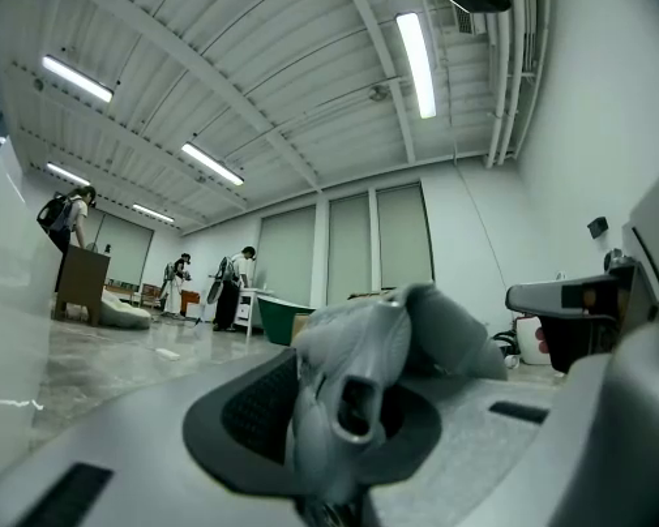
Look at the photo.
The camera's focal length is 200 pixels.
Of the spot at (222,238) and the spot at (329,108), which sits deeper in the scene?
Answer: spot at (222,238)
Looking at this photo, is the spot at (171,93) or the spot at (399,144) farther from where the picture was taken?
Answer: spot at (399,144)
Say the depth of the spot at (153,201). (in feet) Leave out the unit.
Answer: 11.8
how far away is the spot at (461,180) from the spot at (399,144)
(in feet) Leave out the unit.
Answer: 3.6
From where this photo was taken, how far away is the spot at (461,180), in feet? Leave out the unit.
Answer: 8.8
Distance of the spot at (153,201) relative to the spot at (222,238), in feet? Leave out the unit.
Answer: 6.7
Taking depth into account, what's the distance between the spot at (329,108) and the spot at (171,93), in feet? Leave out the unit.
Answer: 7.0
